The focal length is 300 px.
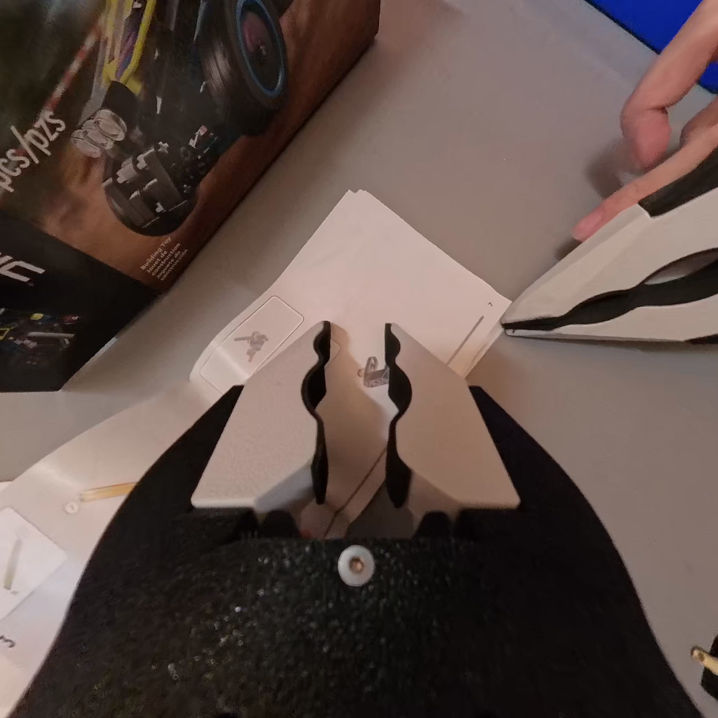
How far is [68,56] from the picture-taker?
2.98 inches

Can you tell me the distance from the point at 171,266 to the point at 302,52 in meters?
0.11

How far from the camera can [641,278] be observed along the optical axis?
0.11 meters

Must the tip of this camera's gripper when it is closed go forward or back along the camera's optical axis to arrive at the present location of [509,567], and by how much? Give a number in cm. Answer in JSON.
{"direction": "back", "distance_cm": 10.3}

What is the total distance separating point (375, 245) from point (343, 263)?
20 mm

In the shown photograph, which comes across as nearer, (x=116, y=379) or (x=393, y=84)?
(x=116, y=379)

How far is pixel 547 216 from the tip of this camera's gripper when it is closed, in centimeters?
12.0

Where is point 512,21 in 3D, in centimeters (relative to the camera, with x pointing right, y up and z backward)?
(9.1, 19.9, -17.8)

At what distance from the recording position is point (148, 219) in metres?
0.12

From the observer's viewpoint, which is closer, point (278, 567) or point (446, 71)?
point (278, 567)

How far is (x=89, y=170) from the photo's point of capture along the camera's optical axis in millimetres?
94

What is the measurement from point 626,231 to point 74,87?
17.4 cm

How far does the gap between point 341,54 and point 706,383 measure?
9.90 inches

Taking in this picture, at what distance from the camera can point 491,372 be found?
153 millimetres

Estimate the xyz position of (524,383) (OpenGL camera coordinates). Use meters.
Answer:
(0.084, -0.012, -0.153)

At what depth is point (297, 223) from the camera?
6.35 inches

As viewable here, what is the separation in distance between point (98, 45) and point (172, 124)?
2.7 centimetres

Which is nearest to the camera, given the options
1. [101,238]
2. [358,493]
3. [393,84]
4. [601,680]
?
[601,680]

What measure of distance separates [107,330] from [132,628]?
14.1 centimetres

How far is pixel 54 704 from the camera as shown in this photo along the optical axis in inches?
1.56

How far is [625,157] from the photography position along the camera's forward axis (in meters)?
0.17

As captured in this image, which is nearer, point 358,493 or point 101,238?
point 101,238

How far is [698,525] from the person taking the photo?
14.5 cm

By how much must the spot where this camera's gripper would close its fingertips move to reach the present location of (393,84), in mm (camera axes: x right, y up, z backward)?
(20, 142, -19)

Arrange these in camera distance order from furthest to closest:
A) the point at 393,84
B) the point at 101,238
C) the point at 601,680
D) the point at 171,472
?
the point at 393,84
the point at 101,238
the point at 171,472
the point at 601,680

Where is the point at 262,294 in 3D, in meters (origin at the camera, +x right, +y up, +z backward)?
(-0.050, 0.034, -0.156)

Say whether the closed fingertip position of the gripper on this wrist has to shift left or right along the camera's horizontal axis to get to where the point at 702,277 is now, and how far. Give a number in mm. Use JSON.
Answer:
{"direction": "right", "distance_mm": 130}
